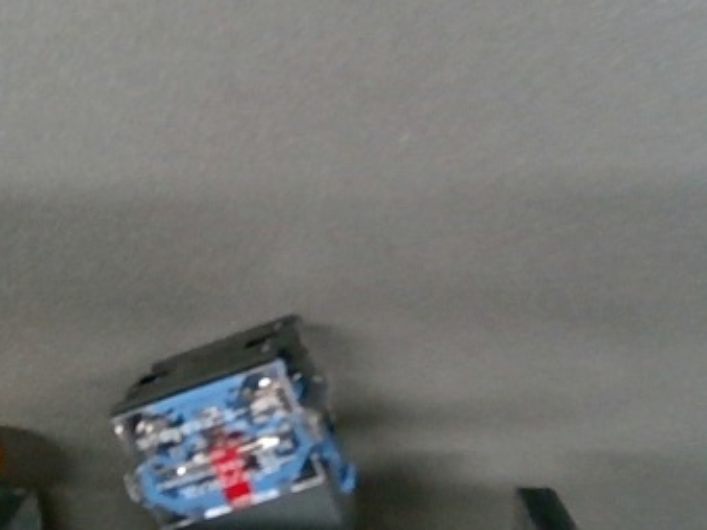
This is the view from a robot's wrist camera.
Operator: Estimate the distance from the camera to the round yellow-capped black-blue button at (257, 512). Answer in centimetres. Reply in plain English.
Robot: Looks like 14.8 centimetres.
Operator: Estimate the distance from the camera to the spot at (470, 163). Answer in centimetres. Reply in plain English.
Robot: Looks like 16.0 centimetres.
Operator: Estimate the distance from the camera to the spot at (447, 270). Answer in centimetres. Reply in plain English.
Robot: Looks like 16.5 centimetres.
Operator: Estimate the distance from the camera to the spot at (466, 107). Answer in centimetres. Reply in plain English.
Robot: Looks like 15.7 centimetres.
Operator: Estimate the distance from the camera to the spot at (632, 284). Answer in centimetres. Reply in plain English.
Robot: Looks like 16.6 centimetres.
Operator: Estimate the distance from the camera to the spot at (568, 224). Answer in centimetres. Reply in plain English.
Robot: Looks like 16.3 centimetres.
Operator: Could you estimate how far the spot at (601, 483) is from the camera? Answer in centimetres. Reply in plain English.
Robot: Maybe 17.6 centimetres.
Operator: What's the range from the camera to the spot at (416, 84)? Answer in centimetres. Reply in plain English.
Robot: That's 15.6 centimetres.
